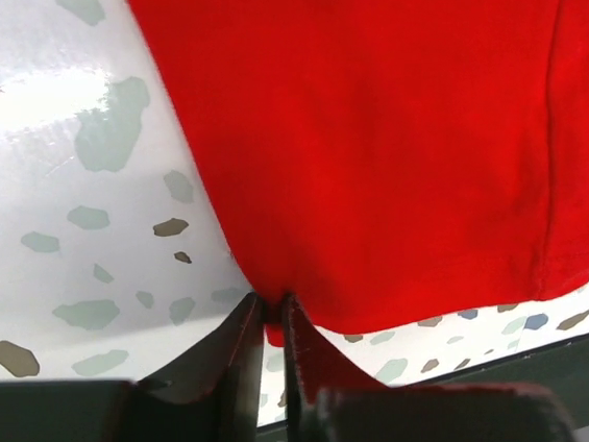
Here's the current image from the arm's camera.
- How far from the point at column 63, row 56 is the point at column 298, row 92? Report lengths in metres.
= 0.056
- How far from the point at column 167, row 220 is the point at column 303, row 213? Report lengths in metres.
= 0.042
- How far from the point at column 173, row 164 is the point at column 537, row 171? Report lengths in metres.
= 0.122
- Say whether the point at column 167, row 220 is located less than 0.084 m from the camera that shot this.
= no
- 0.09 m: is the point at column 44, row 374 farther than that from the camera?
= yes
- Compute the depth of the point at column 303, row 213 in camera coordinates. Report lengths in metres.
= 0.129
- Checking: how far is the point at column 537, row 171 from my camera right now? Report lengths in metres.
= 0.142
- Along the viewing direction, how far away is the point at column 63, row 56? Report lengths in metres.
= 0.092
